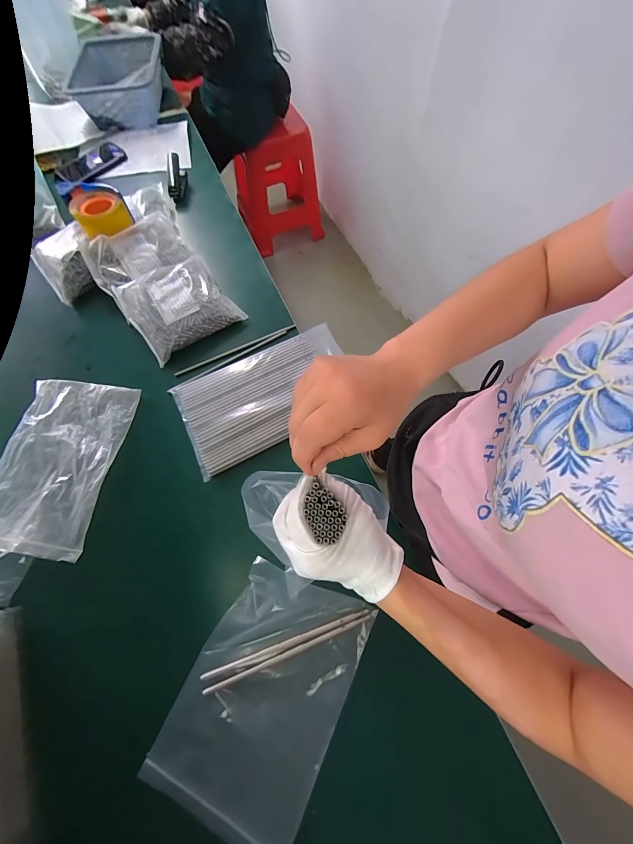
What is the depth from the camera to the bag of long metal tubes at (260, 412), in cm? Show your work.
Opposite edges: (181, 418), (341, 349)
Real span parallel to the image plane ~ 31.7 cm
Span in the image = sqrt((341 - 181)**2 + (418 - 349)**2) = 174 px
Focal length ~ 310 px
Distance from the camera = focal length * real span / span in the image = 310 * 31.7 / 174 = 56.5 cm
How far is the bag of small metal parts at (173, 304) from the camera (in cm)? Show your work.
Opposite edges: (130, 325), (213, 278)
Real span parallel to the image plane ~ 19.1 cm
Span in the image = sqrt((213 - 130)**2 + (325 - 278)**2) = 95 px
Distance from the camera = focal length * real span / span in the image = 310 * 19.1 / 95 = 62.3 cm
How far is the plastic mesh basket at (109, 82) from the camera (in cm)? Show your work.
Opposite edges: (117, 34), (117, 128)
Real span parallel to the image plane ~ 25.5 cm
Span in the image = 128 - 34 = 94 px
Distance from the camera = focal length * real span / span in the image = 310 * 25.5 / 94 = 84.1 cm
